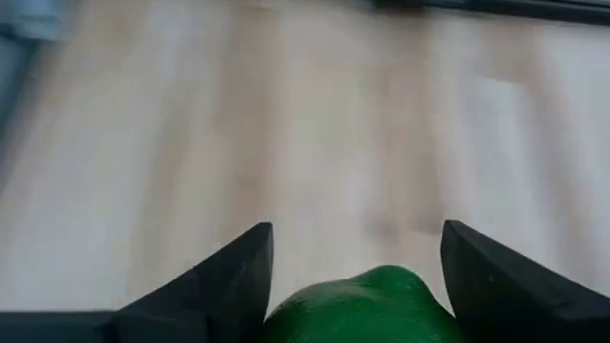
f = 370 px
- the surface at (x=490, y=201) distance from viewpoint: 12.6 inches.
- the surface at (x=118, y=80) depth from viewpoint: 14.0 inches.
- foreground pick, the surface at (x=587, y=130) vs the surface at (x=49, y=256): The surface at (x=49, y=256).
- estimated depth of the surface at (x=525, y=95): 14.8 inches.
- the surface at (x=188, y=106) distance from viewpoint: 13.6 inches.
